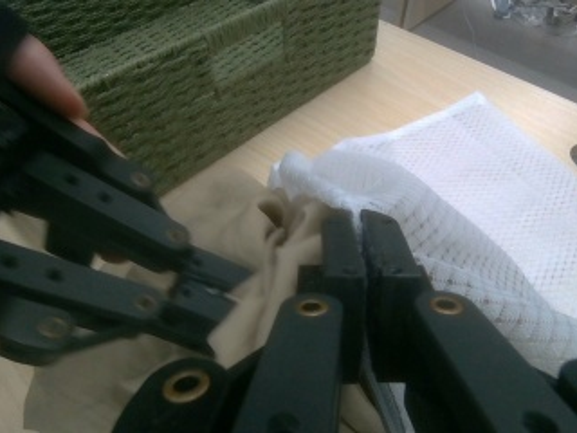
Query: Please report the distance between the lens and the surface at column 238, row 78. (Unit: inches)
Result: 13.4 inches
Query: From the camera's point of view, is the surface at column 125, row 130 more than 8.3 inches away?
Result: yep
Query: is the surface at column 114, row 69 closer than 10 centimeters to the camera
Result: nope
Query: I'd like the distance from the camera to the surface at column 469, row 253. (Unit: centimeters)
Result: 14.4 centimeters
